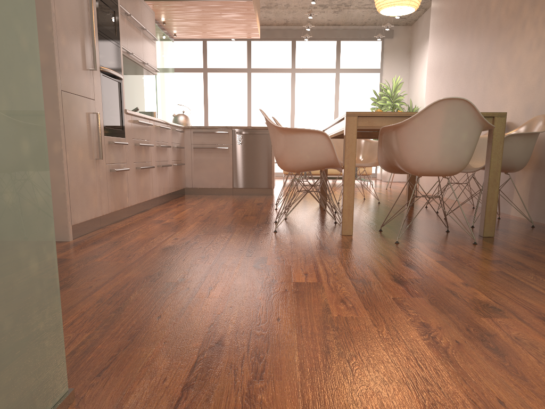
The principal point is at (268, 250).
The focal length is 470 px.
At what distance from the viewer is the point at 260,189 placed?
20.7 feet

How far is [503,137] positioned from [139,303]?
2559 mm

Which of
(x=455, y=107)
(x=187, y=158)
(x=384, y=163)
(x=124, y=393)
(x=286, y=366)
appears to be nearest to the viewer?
(x=124, y=393)

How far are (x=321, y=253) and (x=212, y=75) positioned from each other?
30.8 feet

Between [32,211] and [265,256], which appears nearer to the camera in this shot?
[32,211]

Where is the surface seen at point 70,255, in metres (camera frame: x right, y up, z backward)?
(-1.06, -0.03, -2.51)

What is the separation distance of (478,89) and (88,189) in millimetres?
4261

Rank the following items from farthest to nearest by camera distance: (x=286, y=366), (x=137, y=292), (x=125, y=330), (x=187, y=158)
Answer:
(x=187, y=158) > (x=137, y=292) > (x=125, y=330) > (x=286, y=366)

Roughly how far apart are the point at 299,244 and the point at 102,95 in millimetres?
1840

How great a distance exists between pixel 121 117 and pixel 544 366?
11.5ft

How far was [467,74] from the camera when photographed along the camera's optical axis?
5479mm

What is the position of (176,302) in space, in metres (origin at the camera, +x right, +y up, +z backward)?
(-0.34, -0.19, -1.73)

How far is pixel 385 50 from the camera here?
1069 cm

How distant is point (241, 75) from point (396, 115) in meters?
8.60

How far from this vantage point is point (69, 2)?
2.88 meters

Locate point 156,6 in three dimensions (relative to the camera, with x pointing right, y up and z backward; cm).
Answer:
(-163, 351, -678)

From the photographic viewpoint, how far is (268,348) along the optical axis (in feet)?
4.34

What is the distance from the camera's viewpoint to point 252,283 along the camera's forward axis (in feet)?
6.56

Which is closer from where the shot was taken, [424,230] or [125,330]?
[125,330]

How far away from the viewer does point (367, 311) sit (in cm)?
165

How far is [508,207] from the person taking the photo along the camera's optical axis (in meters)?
4.43

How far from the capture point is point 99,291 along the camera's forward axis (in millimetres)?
1868
